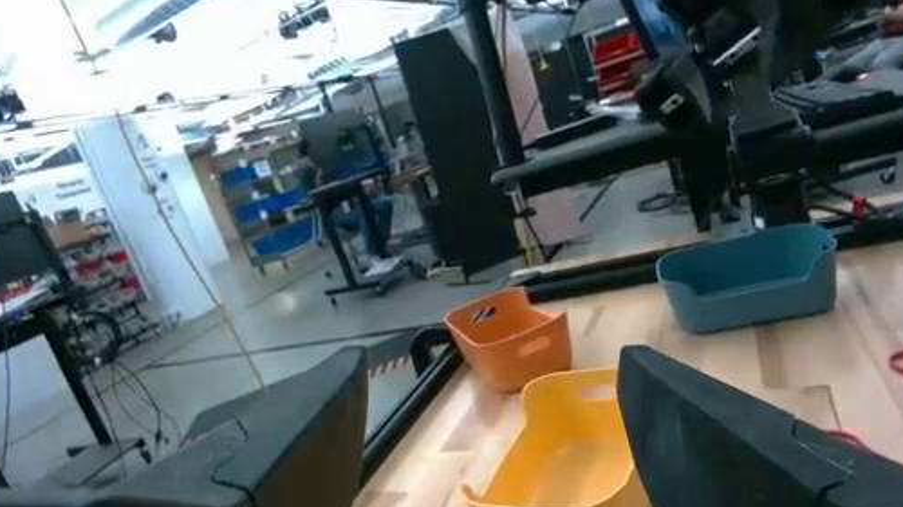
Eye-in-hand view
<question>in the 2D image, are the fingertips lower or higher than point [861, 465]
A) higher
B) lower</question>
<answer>A</answer>
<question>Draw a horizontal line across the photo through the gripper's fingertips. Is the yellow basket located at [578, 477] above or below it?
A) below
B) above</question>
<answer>A</answer>
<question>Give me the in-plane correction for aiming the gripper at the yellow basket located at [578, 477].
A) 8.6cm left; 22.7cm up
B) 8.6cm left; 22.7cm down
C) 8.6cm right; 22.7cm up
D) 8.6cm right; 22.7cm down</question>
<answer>D</answer>
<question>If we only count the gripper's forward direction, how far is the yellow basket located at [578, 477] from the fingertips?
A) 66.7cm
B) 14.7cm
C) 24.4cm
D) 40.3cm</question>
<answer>C</answer>
